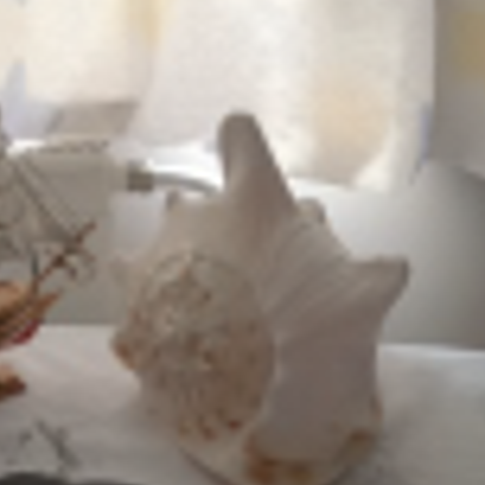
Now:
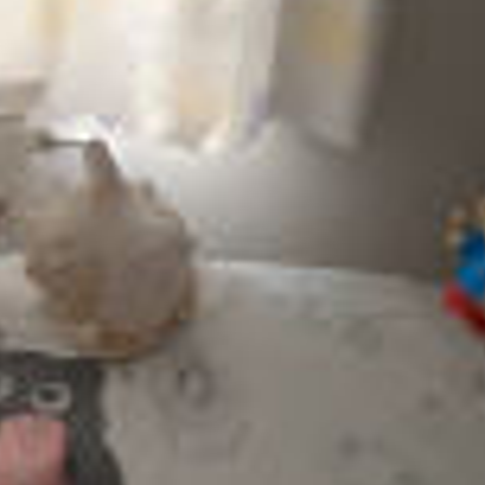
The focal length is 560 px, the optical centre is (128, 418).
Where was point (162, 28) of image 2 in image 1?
[295, 16]
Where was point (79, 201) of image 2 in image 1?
[211, 221]
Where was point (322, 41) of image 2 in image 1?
[480, 54]
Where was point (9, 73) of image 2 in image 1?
[87, 89]
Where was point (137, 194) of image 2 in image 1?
[308, 216]
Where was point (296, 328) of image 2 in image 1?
out of view
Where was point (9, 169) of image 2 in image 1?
[88, 214]
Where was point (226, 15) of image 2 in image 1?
out of view
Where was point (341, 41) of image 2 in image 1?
out of view
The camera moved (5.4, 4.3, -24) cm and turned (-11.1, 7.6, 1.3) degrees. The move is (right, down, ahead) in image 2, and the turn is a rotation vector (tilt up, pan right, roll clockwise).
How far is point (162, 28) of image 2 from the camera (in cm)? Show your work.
In image 1: (295, 16)
Lens distortion: too large to triangulate
Depth by eye ≈ 57.7 cm
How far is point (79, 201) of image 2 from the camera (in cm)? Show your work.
In image 1: (211, 221)
Lens distortion: too large to triangulate
Depth by eye ≈ 52.1 cm
